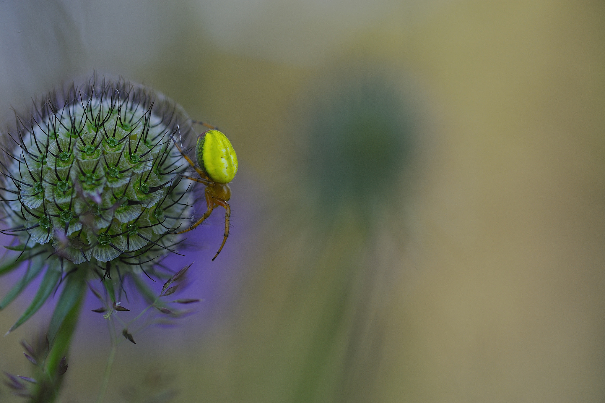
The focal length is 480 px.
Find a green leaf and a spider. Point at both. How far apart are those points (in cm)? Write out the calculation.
Green leaf: at (67, 301), depth ≈ 4.6 cm
Spider: at (213, 172), depth ≈ 5.1 cm
Gap across the image ≈ 1.8 cm
Depth gap = 5.1 - 4.6 = 0.5 cm
Total distance = sqrt(gap across the image^2 + depth gap^2) = sqrt(1.8^2 + 0.5^2) = 1.9 cm
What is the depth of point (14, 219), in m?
0.048
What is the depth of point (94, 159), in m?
0.045
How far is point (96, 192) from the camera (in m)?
0.044
